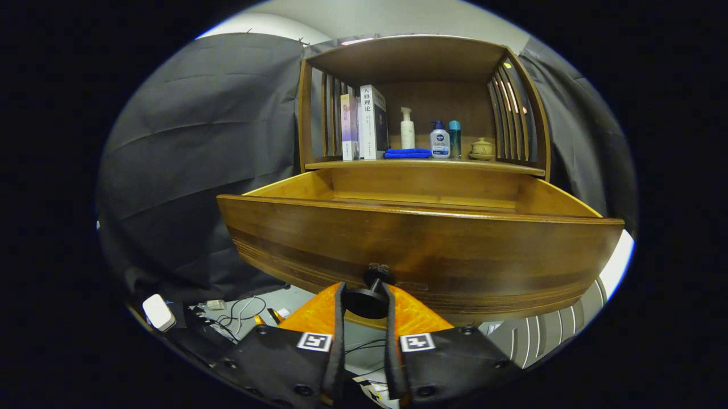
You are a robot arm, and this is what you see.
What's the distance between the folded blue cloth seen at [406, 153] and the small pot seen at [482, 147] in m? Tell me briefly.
Best guess: 0.247 metres.
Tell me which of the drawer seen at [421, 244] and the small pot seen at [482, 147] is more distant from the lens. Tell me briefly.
the small pot
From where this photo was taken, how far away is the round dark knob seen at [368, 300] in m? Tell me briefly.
I'd estimate 0.123 metres.
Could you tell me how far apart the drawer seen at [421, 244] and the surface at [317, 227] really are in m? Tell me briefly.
My estimate is 0.091 metres.
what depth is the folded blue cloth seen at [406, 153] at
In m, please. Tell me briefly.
The camera is 0.503 metres from the folded blue cloth seen at [406, 153].
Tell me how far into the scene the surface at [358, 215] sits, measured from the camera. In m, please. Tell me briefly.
The depth is 0.143 metres.
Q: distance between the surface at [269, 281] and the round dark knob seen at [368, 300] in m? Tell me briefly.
It comes to 1.248 metres.
